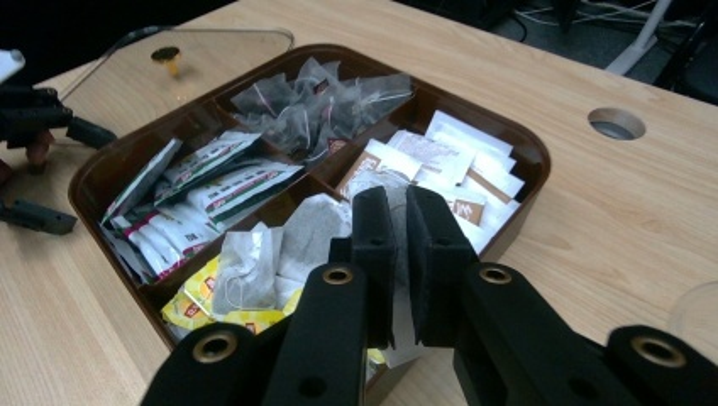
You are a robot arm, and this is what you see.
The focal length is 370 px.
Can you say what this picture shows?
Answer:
It shows a black gripper reaching over a divided brown container filled with tea bags and small packets.
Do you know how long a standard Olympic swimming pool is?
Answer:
50 metres
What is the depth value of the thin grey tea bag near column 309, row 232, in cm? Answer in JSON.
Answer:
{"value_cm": 22.8}
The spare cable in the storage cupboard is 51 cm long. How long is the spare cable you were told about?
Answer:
51 cm
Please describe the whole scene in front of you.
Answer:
A brown container with several compartments sits on a table, holding dark mesh tea bags, green and white packets, white and brown packets, and pale tea bags with yellow packets. My black gripper jaws reach in from the bottom of the view, and another black device is at the left edge. There is a round hole in the tabletop on the right.
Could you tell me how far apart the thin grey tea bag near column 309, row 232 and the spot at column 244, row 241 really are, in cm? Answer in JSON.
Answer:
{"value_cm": 3.8}
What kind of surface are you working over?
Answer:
A light wooden tabletop
